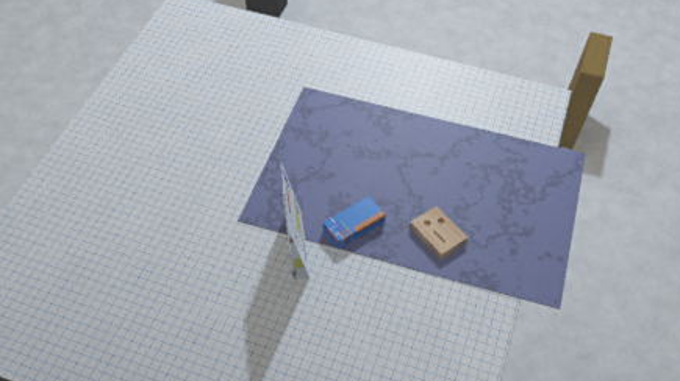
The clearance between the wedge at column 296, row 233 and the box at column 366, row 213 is 1.2 inches.
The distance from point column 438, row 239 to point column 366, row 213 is 4.8 inches.
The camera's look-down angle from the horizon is 52°.
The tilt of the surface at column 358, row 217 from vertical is 89°.
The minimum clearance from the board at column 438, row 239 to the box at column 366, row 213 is 1.6 inches.
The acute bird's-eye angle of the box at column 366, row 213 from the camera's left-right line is 35°.
